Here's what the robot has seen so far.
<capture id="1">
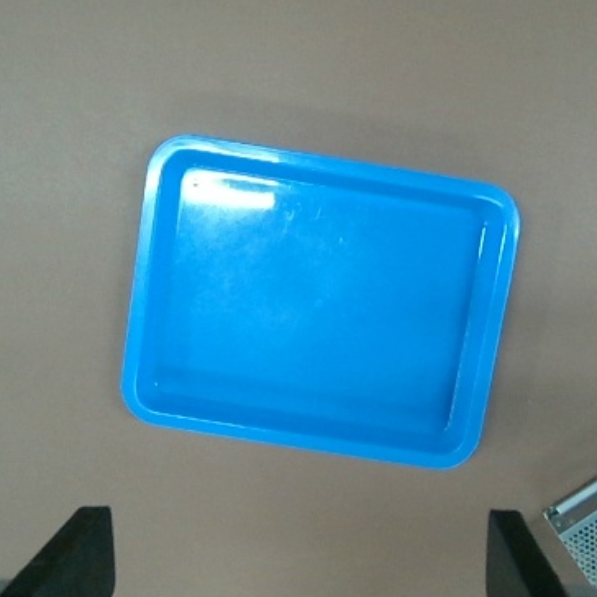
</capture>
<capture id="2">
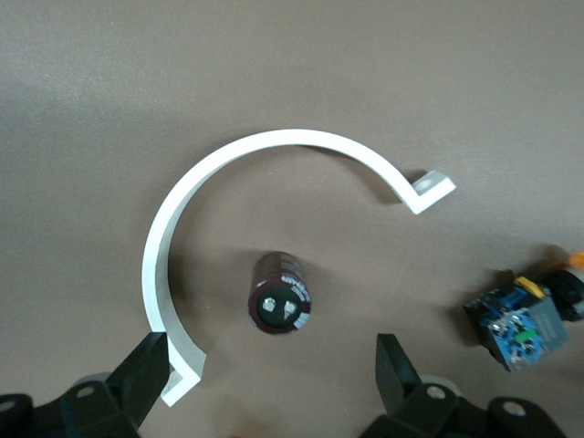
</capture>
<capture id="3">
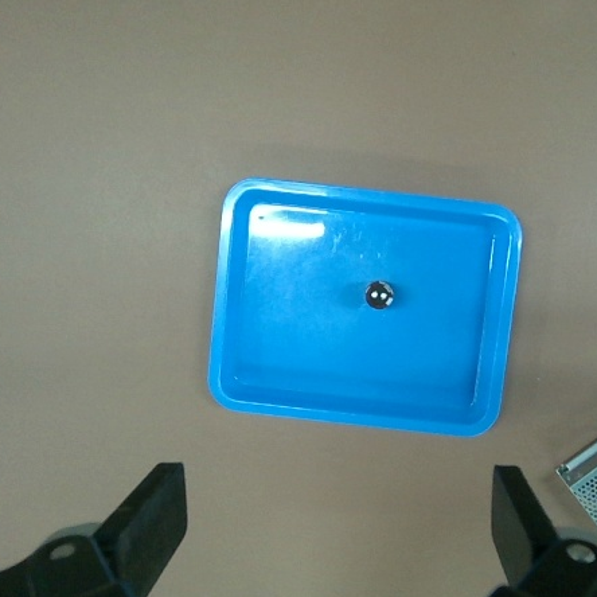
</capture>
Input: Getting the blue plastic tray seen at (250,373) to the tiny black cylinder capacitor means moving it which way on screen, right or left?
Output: right
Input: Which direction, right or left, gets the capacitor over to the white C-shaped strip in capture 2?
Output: left
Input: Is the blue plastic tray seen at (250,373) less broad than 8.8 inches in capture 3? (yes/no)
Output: no
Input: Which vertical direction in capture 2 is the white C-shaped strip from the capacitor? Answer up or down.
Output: up
